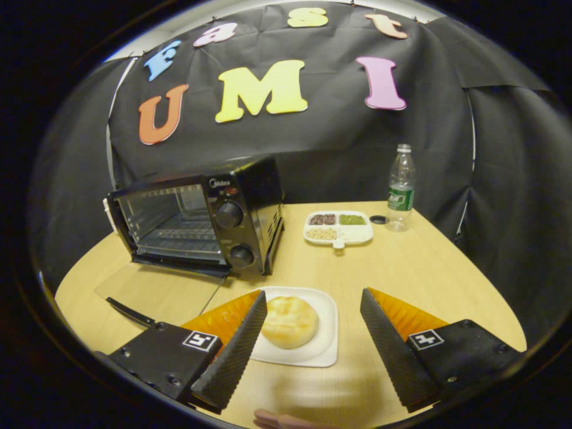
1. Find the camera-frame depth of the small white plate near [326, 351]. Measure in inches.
6 inches
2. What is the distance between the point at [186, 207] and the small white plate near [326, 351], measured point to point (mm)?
534 millimeters
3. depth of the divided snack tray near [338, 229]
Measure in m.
0.41 meters
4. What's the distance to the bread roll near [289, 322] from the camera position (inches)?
7 inches
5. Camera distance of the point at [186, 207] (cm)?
52 centimeters
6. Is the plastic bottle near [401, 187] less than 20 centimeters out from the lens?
nope
